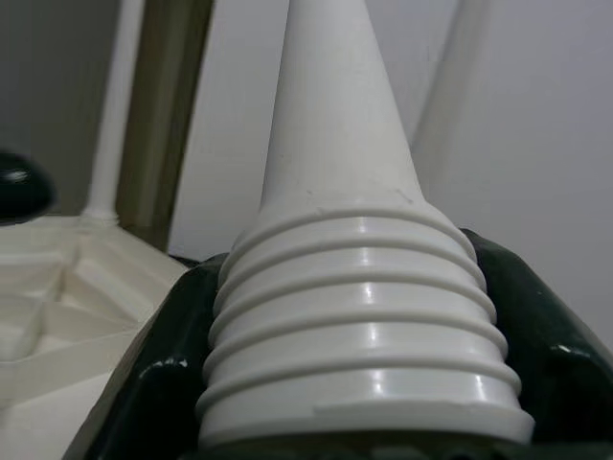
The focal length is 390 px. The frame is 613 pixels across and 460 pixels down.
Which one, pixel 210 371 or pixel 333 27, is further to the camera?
pixel 333 27

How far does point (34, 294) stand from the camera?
39.7cm

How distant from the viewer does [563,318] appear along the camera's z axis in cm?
6.1

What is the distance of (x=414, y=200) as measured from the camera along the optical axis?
0.208 ft

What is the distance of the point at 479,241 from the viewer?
0.246 ft

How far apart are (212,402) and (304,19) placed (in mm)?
80

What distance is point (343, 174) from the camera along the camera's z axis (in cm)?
6.5

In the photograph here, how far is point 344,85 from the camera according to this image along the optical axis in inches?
2.94

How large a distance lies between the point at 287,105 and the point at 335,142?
0.01 metres

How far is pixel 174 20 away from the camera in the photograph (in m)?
0.79

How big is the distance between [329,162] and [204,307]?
33 millimetres

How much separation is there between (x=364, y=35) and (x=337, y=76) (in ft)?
0.05

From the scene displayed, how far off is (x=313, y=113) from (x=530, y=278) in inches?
1.91

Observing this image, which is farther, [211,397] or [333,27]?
[333,27]

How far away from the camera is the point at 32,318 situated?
13.88 inches

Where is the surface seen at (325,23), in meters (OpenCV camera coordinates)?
(0.004, -0.044, 0.084)

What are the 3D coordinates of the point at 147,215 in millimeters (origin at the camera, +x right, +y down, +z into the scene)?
(-334, -20, 803)

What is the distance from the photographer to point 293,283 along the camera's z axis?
0.183ft

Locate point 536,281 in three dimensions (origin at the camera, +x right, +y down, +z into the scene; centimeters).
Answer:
(4.0, 1.0, 6.7)

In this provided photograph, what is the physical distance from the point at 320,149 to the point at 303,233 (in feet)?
0.06
